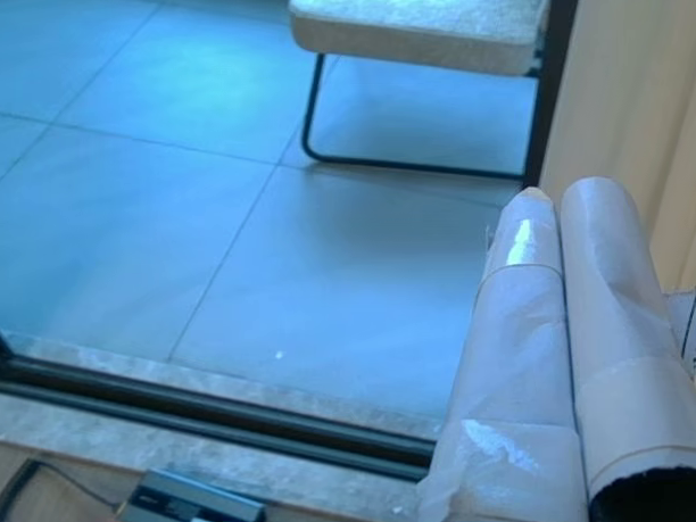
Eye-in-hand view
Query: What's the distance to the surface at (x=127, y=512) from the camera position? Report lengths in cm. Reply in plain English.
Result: The surface at (x=127, y=512) appears at a camera distance of 131.5cm.
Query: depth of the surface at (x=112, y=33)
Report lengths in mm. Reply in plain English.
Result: From where the picture was taken, the surface at (x=112, y=33) is about 2302mm away.
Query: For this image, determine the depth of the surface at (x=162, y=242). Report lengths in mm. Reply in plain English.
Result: The camera sees the surface at (x=162, y=242) at a depth of 1796mm.
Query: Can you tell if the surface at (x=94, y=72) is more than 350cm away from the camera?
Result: no
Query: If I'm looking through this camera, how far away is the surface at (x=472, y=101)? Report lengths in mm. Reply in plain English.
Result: The depth of the surface at (x=472, y=101) is 2021mm.
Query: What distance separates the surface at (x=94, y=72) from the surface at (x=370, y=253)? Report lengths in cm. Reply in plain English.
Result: The distance separating the surface at (x=94, y=72) and the surface at (x=370, y=253) is roughly 100.9cm.
